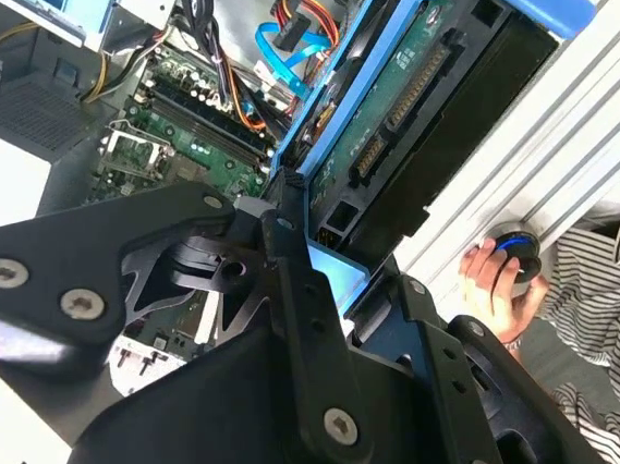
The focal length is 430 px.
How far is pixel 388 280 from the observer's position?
0.133 m

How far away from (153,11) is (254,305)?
0.265 metres

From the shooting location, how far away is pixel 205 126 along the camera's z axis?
0.467m

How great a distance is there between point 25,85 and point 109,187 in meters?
0.140

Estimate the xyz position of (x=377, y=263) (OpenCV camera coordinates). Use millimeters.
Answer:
(21, 10, 133)

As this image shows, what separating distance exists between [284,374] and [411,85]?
80mm

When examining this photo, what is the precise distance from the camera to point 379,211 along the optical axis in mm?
125

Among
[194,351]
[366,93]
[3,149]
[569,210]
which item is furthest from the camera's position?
[569,210]

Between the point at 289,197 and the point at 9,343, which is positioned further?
the point at 289,197

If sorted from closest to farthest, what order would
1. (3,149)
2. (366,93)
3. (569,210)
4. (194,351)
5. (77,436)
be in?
(77,436), (366,93), (3,149), (194,351), (569,210)

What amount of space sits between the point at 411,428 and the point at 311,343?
24 mm

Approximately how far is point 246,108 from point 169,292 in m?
0.348

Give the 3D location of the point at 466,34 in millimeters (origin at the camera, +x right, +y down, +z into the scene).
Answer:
(37, -47, 103)

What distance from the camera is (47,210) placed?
40.2 cm

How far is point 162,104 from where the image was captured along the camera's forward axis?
1.491 feet

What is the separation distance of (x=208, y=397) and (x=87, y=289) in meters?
0.026

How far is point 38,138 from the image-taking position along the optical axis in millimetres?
360

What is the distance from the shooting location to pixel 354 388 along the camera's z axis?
7.2 centimetres

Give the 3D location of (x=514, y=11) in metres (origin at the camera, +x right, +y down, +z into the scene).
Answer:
(0.047, -0.050, 0.099)

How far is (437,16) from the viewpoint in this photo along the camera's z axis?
112 mm

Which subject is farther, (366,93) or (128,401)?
(366,93)

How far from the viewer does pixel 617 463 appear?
69.5 cm

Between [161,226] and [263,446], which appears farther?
[161,226]
